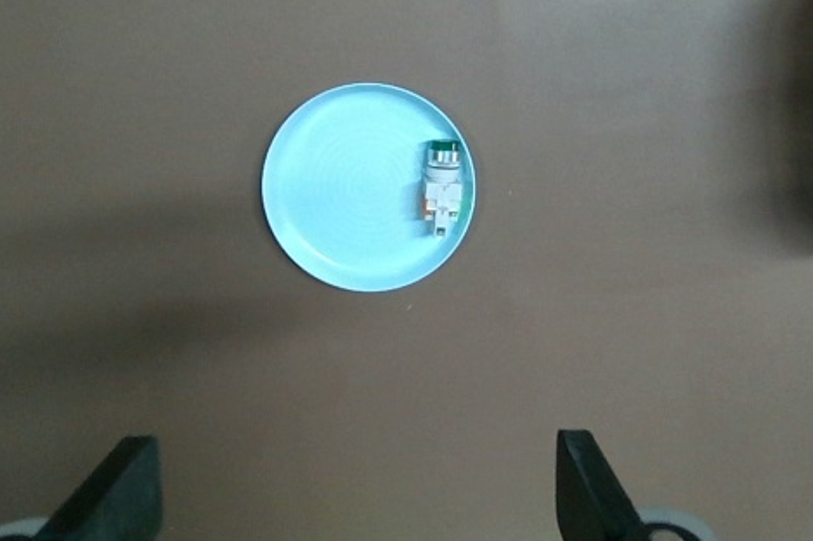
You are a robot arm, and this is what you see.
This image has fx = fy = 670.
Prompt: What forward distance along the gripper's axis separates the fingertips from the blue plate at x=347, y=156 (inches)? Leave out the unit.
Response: 17.1

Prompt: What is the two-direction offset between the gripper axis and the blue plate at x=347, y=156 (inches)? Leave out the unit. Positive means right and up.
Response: [-1.6, +2.3]

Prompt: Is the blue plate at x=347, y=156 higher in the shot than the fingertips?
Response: yes

